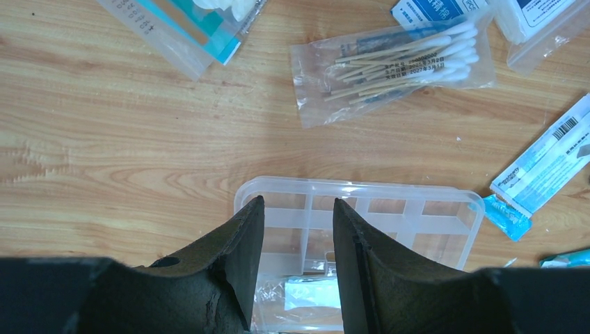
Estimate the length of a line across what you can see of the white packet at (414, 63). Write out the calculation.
Actual size ≈ 13.1 cm
Endpoints: (295, 87), (489, 49)
Size in pixels = √((489 - 295)² + (87 - 49)²) = 198 px
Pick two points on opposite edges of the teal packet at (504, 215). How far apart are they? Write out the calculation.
Actual size ≈ 2.2 cm
Endpoints: (496, 225), (512, 207)
Size in pixels = √((512 - 496)² + (225 - 207)²) = 24 px
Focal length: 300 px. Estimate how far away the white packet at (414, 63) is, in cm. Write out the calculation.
Depth = focal length × actual size / size in pixels = 300 × 13.1 / 198 = 19.8 cm
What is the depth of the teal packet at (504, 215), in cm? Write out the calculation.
Depth = focal length × actual size / size in pixels = 300 × 2.2 / 24 = 27.5 cm
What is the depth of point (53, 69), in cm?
20.5
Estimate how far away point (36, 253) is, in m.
0.262
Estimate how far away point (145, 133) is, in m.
0.227
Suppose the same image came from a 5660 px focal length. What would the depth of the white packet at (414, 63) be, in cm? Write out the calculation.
Depth = focal length × actual size / size in pixels = 5660 × 13.1 / 198 = 374.5 cm
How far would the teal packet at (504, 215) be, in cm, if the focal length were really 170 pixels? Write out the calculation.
Depth = focal length × actual size / size in pixels = 170 × 2.2 / 24 = 15.6 cm
